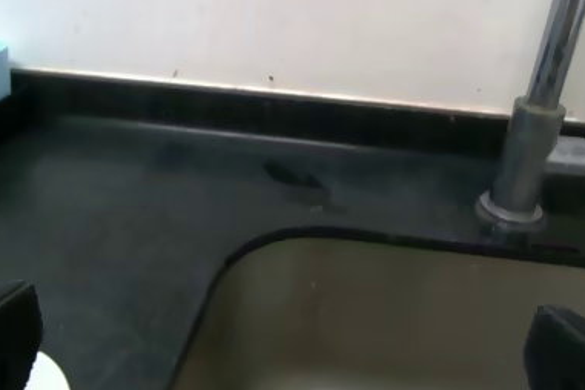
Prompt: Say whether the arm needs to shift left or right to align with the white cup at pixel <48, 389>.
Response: Left for the white cup at pixel <48, 389>.

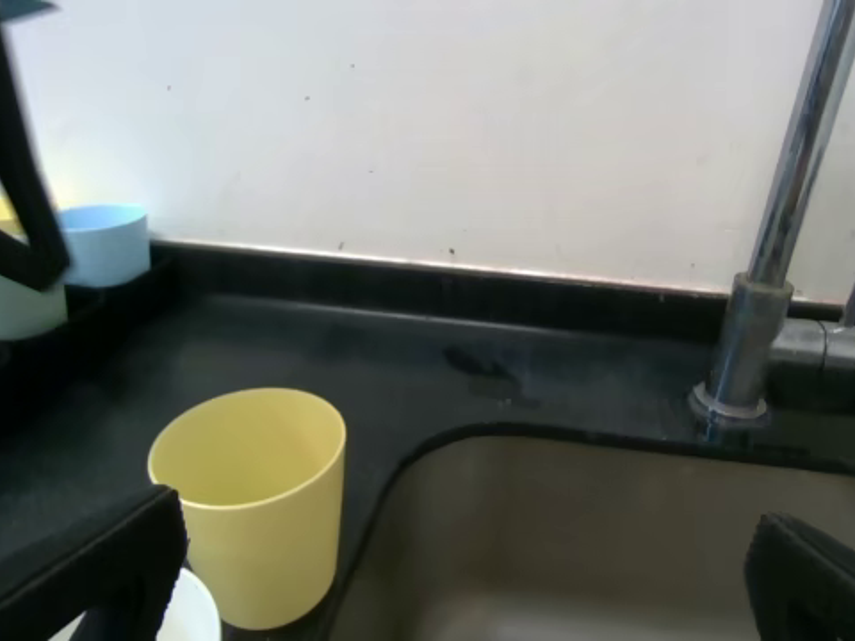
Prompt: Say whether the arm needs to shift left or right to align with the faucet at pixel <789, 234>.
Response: Right for the faucet at pixel <789, 234>.

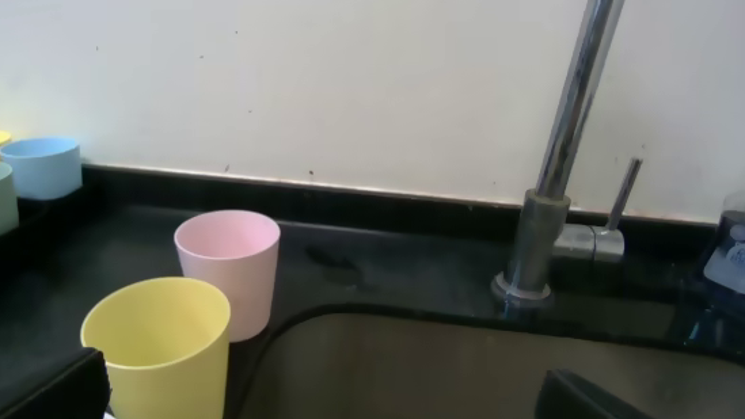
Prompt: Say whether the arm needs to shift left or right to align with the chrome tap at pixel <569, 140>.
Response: Right for the chrome tap at pixel <569, 140>.

